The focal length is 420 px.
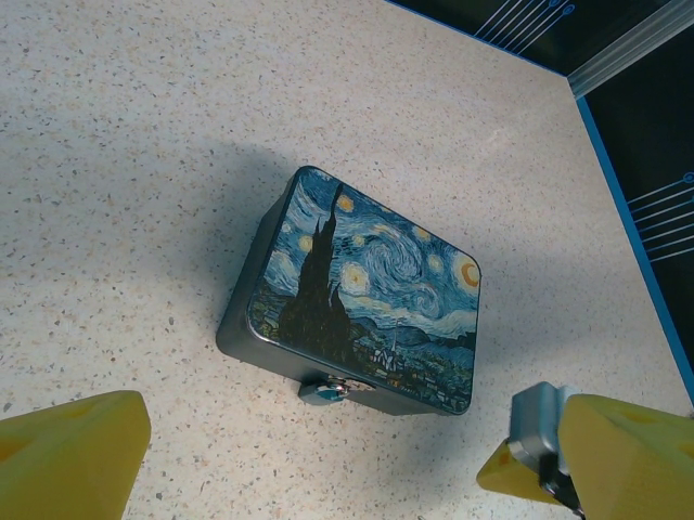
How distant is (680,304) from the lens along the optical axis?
2.238 ft

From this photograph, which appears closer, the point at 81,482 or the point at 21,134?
the point at 81,482

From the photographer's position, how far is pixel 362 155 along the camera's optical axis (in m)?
0.43

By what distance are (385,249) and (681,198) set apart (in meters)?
0.65

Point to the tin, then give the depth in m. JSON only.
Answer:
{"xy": [363, 294], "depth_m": 0.280}

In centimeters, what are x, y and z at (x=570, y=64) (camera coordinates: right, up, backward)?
(41.7, 36.4, -77.8)

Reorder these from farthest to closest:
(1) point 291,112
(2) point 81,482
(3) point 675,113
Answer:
(3) point 675,113, (1) point 291,112, (2) point 81,482

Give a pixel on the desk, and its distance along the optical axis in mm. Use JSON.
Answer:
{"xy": [131, 163], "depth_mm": 305}

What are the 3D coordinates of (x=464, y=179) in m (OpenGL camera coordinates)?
(0.142, 0.097, -0.509)

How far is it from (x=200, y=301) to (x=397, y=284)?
14.0 centimetres

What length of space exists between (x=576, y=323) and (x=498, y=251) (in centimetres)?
14.7

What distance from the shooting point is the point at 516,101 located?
2.118 feet

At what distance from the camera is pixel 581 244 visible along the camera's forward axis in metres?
0.60

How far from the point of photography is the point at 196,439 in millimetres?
268

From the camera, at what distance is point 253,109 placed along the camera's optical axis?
378 mm

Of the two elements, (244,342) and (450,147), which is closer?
(244,342)

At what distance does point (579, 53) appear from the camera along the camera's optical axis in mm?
754

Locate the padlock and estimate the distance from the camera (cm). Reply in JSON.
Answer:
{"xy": [326, 391], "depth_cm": 29.6}

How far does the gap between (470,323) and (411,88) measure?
32.2 centimetres

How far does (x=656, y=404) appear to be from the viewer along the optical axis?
0.56 meters
